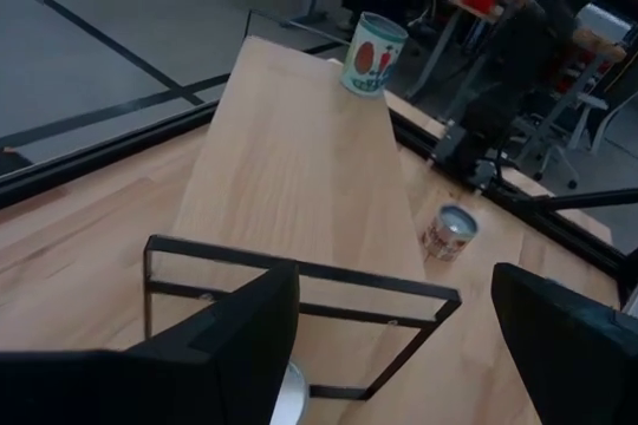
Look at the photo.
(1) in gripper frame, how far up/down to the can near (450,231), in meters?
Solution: 0.150m down
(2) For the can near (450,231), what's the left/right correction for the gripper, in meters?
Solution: 0.106m to the right
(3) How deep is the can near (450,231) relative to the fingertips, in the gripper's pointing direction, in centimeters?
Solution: 40.5cm
